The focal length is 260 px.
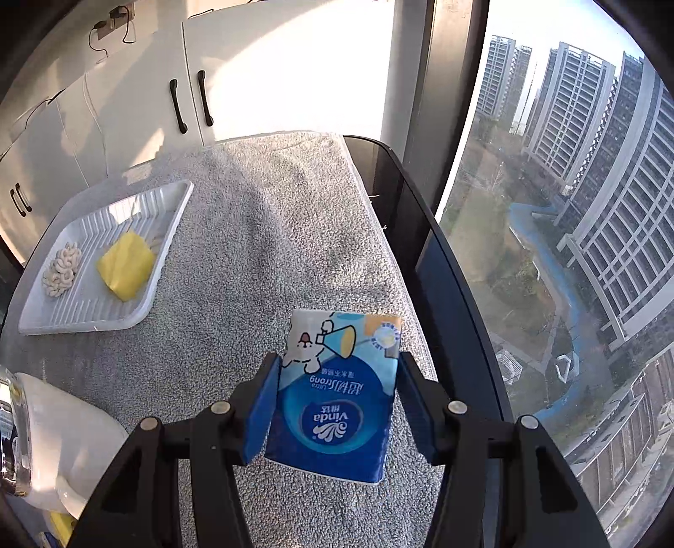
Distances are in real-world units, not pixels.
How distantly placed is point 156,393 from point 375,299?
187mm

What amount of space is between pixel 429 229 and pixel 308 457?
247mm

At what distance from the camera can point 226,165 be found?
32.6 centimetres

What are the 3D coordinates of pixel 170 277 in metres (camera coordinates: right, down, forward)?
(-0.158, -0.014, 0.208)

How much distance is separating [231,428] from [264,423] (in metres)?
0.017

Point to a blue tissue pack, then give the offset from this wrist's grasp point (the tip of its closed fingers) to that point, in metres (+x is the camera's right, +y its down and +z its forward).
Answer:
(338, 404), offset (-0.001, 0.009, -0.031)

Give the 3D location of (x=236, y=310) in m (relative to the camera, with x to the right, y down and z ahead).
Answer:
(-0.080, 0.013, 0.192)

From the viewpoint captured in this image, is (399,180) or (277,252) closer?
(277,252)

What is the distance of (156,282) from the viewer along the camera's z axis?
0.169 meters

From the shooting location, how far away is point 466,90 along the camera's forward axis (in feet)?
1.106

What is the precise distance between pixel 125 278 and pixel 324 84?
1.582ft

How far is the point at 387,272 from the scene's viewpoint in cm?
21.7

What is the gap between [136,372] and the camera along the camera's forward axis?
15.4 cm

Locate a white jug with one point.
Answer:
[59, 450]

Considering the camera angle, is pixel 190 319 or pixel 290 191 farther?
pixel 290 191

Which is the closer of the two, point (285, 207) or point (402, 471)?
point (402, 471)

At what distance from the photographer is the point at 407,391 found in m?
0.096

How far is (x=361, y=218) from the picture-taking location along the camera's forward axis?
25.8cm

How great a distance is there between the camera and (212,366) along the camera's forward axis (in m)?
0.165
